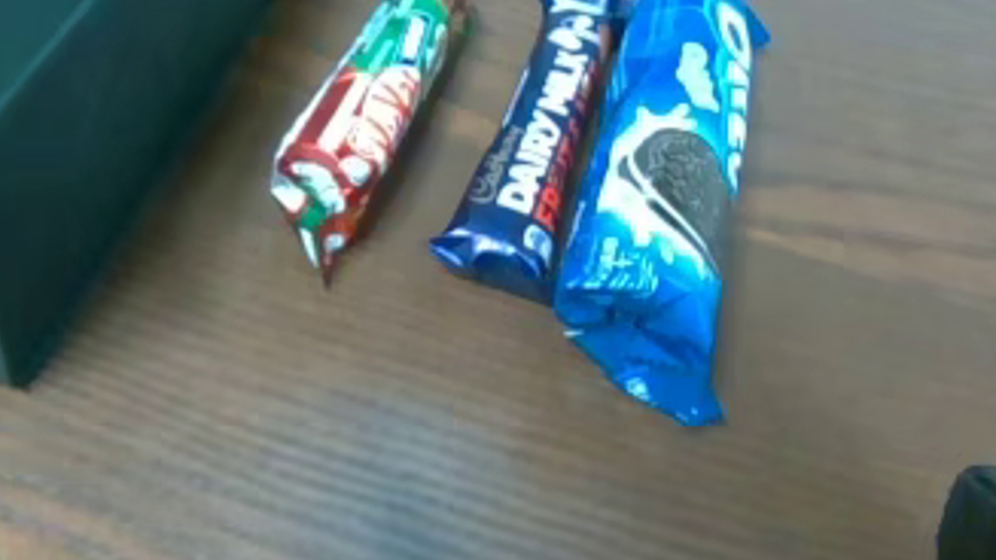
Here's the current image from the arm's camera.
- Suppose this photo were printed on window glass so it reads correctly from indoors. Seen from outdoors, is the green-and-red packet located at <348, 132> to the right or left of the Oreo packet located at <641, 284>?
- right
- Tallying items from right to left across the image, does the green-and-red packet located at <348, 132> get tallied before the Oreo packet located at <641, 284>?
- no
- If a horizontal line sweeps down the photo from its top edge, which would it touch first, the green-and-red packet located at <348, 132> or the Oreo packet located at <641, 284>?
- the green-and-red packet
